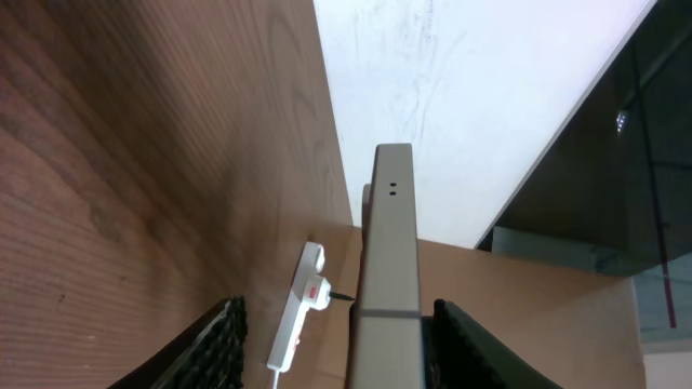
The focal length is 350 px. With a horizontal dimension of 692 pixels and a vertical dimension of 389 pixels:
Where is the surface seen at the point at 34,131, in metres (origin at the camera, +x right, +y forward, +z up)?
(-0.140, 0.154, 0.028)

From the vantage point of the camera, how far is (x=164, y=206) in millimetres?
249

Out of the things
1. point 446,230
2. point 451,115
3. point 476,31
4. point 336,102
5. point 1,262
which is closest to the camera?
point 1,262

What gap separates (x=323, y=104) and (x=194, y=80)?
1.060 feet

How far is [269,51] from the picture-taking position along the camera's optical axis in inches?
13.94

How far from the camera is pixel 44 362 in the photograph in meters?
0.184

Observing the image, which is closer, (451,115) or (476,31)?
(476,31)

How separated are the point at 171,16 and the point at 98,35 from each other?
5.5cm

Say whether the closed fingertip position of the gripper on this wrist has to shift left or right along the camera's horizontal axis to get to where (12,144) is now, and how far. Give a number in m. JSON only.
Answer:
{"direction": "left", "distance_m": 0.142}

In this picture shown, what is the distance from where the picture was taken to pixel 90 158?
18.4cm

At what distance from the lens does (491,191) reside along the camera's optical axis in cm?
72.2

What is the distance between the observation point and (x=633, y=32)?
0.384m

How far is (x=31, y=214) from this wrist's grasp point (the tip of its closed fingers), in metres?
0.163

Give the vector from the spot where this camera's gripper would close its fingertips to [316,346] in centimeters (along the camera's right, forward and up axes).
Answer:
(-8.1, 78.4, -34.7)

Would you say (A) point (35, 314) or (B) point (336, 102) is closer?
(A) point (35, 314)

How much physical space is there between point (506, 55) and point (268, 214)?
361mm

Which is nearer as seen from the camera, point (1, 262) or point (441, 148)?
point (1, 262)

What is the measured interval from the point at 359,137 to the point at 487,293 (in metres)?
0.567

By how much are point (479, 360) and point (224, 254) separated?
0.323m

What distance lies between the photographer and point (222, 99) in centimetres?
29.1

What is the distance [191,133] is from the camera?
0.262 m

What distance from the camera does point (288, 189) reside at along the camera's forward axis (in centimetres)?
49.0

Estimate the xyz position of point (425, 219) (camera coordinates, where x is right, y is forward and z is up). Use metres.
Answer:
(0.195, 0.899, -0.064)

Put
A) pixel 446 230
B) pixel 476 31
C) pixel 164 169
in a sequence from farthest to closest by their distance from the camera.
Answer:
pixel 446 230, pixel 476 31, pixel 164 169

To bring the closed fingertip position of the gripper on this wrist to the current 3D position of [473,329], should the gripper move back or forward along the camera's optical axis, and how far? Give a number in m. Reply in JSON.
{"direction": "back", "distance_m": 0.020}

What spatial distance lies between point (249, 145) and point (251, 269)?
15.8 cm

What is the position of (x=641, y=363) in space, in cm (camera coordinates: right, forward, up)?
(67.5, 80.2, -39.0)
